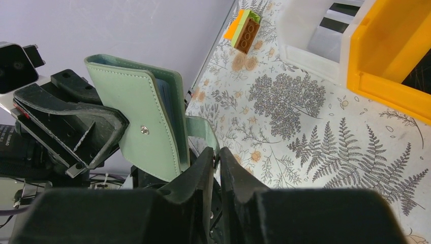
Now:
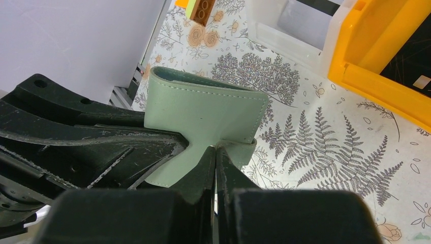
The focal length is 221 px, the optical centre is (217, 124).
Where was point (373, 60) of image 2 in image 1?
[394, 73]
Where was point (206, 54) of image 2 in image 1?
[246, 76]
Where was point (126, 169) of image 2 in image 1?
moved
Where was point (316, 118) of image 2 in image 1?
[340, 128]
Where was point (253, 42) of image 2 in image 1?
[286, 64]
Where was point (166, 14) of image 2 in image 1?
[217, 47]
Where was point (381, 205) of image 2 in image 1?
[406, 214]
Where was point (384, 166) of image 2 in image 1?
[408, 174]
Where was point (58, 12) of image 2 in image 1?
[135, 46]
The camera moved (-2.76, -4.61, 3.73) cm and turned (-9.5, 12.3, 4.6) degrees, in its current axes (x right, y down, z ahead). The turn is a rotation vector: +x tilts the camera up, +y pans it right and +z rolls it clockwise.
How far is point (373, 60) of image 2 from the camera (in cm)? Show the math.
Match in image 1: (394, 73)
Lens distortion: small
Without the rotation = (394, 73) rotated by (9.5, -12.3, -4.6) degrees = (328, 31)
Parallax in x = 328 - 373 = -45 px
Pixels from centre = 328 - 217 = 111 px
Depth = (focal length * move right - pixels from centre * move ahead) / parallax = (221 * (-2.76) - 111 * 3.73) / (-45) = (-609.96 - 414.03) / (-45) = -1023.99 / (-45) = 22.8 cm
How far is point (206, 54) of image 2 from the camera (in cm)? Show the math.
Match in image 1: (246, 76)
Lens distortion: small
Without the rotation = (246, 76) rotated by (9.5, -12.3, -4.6) degrees = (193, 36)
Parallax in y = 36 - 54 = -18 px
Pixels from centre = 36 - 124 = -88 px
Depth = (focal length * move down - pixels from centre * move ahead) / parallax = (221 * (-4.61) - (-88) * 3.73) / (-18) = (-1018.81 - (-328.24)) / (-18) = -690.57 / (-18) = 38.4 cm
